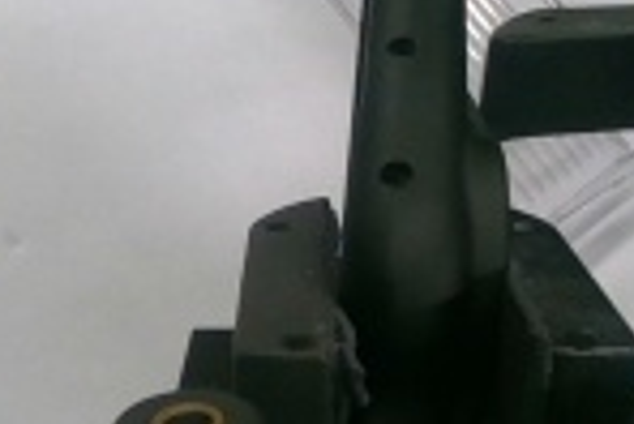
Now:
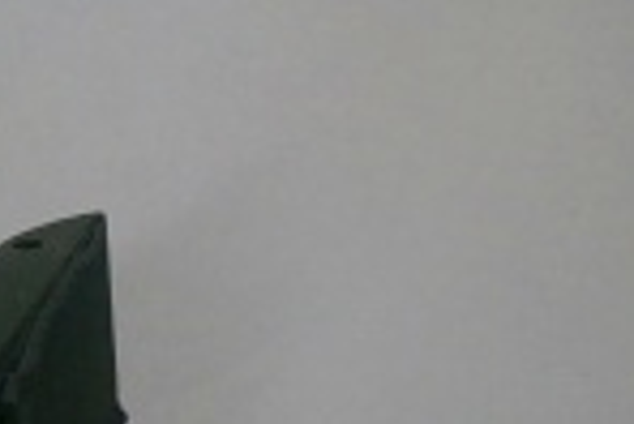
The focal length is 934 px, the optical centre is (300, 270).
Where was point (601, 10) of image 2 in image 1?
out of view
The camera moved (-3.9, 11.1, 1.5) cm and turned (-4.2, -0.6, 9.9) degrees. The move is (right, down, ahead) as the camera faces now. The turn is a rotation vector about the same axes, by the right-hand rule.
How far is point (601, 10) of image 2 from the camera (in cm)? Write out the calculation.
Match in image 1: out of view, so can't triangulate
Depth ~ 27.4 cm
